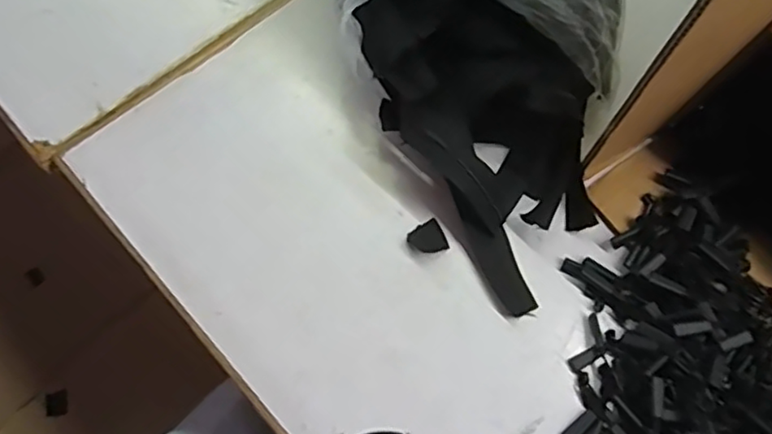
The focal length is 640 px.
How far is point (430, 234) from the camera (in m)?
0.435
